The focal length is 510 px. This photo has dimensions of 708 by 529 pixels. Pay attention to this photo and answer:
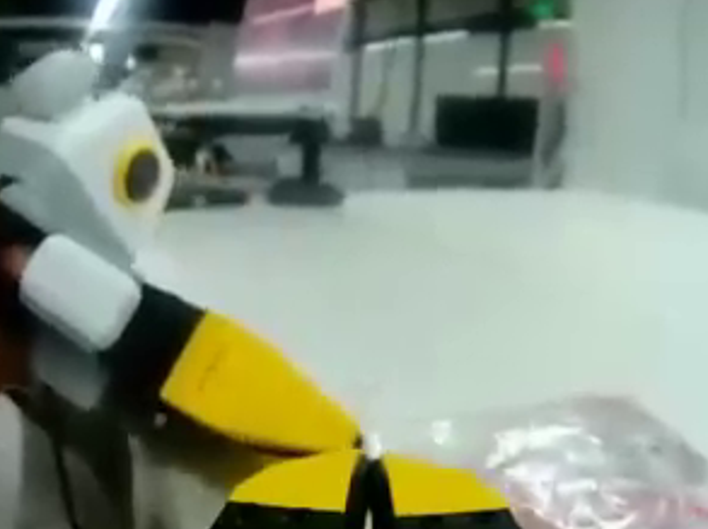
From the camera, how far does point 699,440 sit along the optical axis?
0.165 m

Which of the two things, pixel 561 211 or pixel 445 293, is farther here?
pixel 561 211

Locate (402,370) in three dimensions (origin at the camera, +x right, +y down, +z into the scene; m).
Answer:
(0.022, 0.049, 0.231)

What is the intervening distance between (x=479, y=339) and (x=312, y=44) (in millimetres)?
598

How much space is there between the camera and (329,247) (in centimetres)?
44.3

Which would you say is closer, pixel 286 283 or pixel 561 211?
pixel 286 283

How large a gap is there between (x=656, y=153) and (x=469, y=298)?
258.1cm

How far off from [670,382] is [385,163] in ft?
7.250

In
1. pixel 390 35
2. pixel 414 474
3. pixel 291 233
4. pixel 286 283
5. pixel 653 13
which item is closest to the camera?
pixel 414 474

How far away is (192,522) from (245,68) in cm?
87.3

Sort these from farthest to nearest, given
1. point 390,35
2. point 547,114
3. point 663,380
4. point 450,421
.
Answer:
point 390,35, point 547,114, point 663,380, point 450,421

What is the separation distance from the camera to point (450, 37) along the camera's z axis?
12.847ft

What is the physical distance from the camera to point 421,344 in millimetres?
259

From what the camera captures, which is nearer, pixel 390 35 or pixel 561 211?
pixel 561 211

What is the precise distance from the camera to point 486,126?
121.98 inches

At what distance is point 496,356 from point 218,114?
0.488 m

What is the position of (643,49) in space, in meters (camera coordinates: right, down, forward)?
(1.586, -1.133, 2.288)

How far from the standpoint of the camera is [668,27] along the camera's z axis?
2160mm

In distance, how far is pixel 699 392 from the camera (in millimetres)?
204

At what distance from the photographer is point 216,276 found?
34.0 cm

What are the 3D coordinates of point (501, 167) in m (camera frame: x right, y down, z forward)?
(0.789, -0.507, 2.629)

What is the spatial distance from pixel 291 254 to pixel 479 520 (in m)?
0.340

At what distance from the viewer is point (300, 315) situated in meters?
0.289
